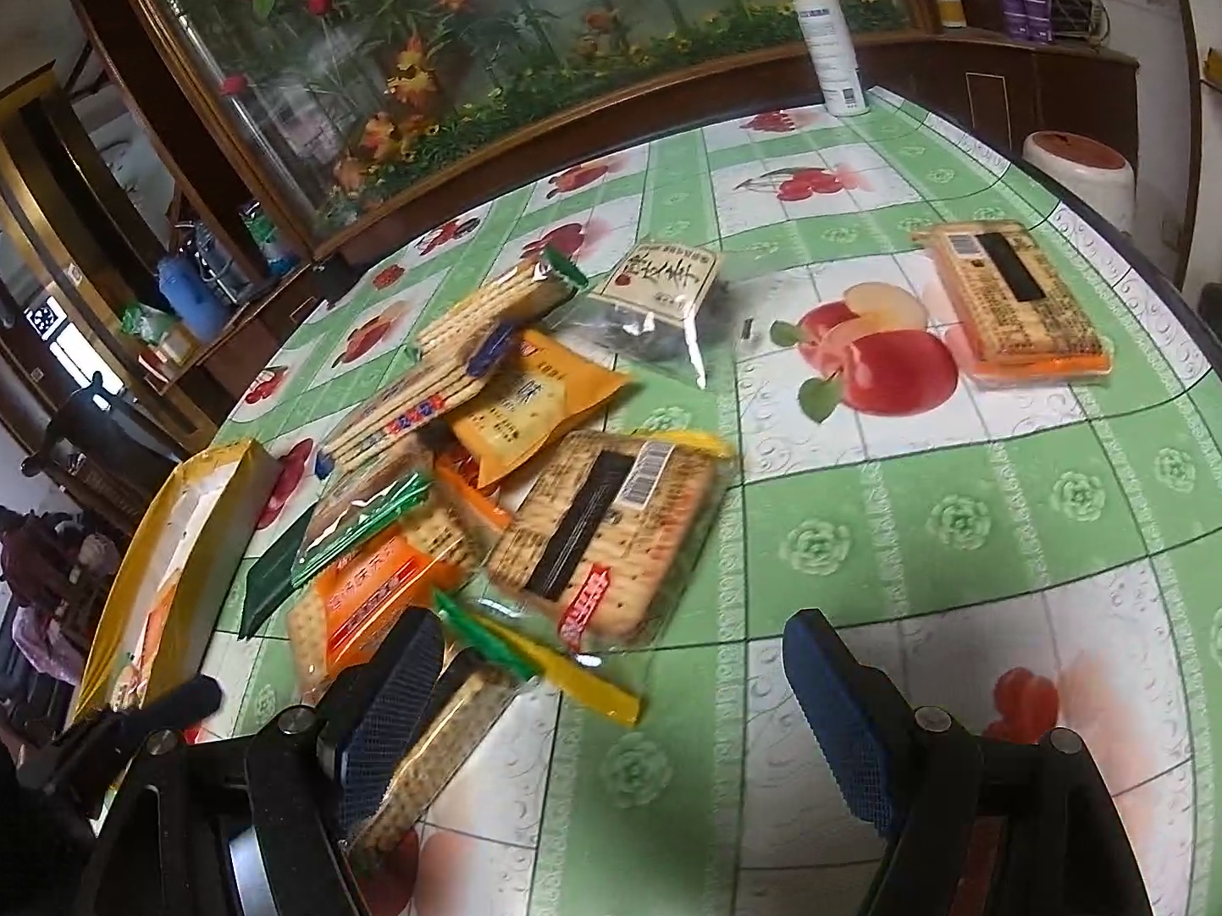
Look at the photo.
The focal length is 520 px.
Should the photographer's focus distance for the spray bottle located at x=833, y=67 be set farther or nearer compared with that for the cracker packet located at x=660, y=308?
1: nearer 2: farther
2

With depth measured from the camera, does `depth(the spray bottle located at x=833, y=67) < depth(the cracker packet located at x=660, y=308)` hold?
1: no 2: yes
1

